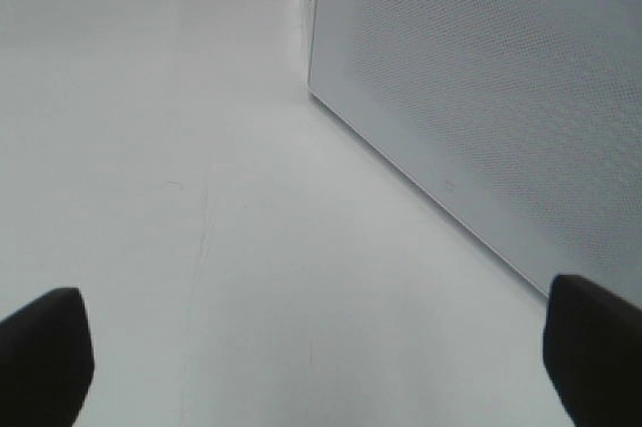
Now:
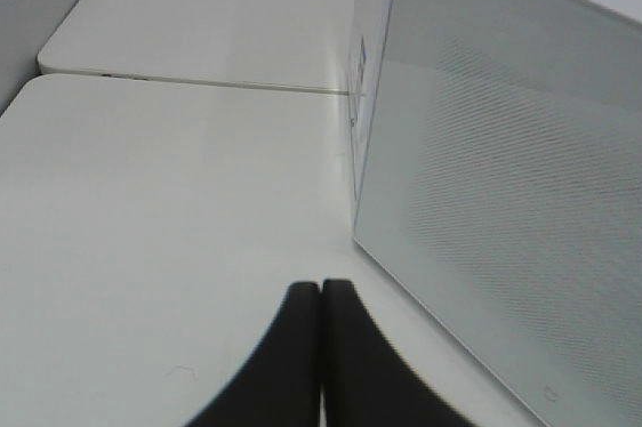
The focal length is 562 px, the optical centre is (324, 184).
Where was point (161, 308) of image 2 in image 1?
[153, 144]
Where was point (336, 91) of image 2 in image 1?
out of view
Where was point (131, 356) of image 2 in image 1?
[133, 176]
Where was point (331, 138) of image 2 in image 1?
[292, 13]
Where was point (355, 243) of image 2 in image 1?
[310, 94]
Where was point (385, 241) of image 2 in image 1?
[333, 88]
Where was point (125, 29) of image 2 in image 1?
out of view
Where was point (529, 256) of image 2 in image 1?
[432, 80]
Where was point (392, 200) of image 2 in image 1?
[336, 51]
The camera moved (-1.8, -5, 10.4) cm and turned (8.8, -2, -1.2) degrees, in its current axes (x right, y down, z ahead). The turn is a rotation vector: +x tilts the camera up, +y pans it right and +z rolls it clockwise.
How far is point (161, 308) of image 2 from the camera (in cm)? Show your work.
Match in image 1: (153, 144)
Lens distortion: small
Corrected for the turn = (153, 144) rotated by (-8.8, 2, 1.2) degrees = (174, 227)
Parallax in y = 227 − 308 = -81 px
Pixels from centre = 227 − 184 = 43 px
Depth = (focal length × move down − pixels from centre × move ahead) ÷ parallax = (562 × (-5) − 43 × 10.4) ÷ (-81) = (-2810 − 447.2) ÷ (-81) = -3257.2 ÷ (-81) = 40.2 cm
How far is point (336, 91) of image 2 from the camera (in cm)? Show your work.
Match in image 1: out of view, so can't triangulate
Depth ≈ 63.6 cm
